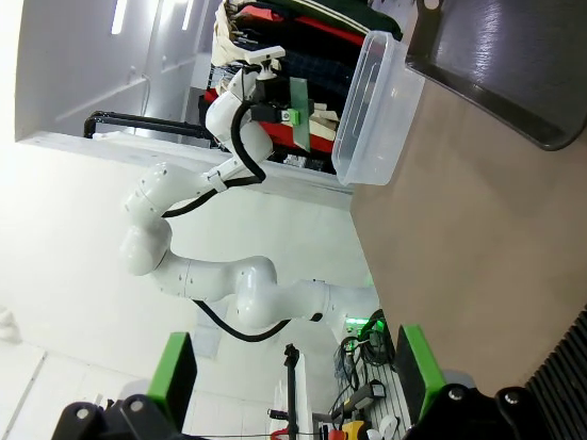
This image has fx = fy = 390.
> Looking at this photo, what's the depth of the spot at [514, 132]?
41.7 centimeters.
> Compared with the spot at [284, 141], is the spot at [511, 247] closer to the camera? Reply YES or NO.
YES.
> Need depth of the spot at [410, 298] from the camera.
61.1 centimeters.
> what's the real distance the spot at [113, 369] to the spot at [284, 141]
235.5 centimeters.
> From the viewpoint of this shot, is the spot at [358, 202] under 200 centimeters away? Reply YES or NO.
YES.
